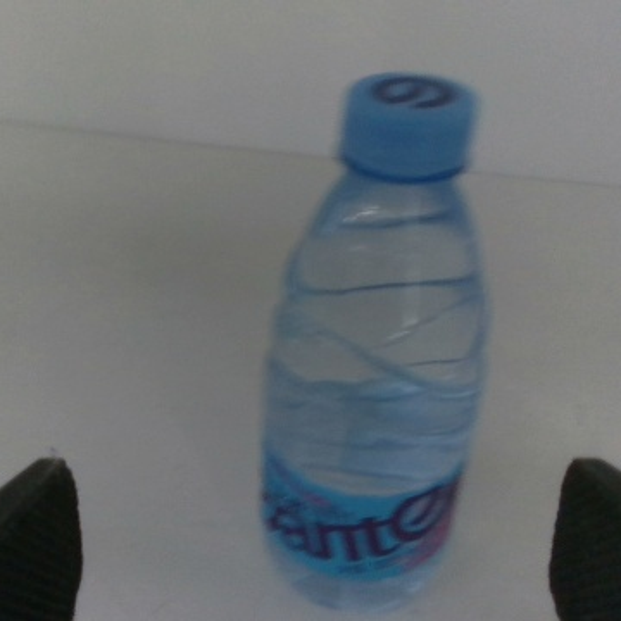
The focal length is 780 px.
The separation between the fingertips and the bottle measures 0.10 m.
